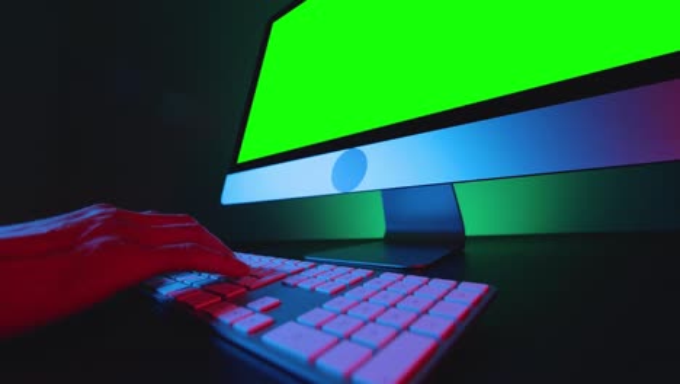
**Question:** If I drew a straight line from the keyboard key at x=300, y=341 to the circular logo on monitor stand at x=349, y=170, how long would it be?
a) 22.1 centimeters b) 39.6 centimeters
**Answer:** a) 22.1 centimeters

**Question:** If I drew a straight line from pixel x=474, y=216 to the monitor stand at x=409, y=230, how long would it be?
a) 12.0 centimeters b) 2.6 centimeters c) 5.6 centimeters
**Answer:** a) 12.0 centimeters

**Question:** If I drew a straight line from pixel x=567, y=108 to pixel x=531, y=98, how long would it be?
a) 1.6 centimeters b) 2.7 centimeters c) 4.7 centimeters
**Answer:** b) 2.7 centimeters

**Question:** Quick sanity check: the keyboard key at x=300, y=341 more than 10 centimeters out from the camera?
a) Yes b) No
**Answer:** a) Yes

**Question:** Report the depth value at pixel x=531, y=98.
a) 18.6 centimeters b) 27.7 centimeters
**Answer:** b) 27.7 centimeters

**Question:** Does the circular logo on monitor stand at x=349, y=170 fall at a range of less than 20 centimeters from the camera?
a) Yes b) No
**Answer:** b) No

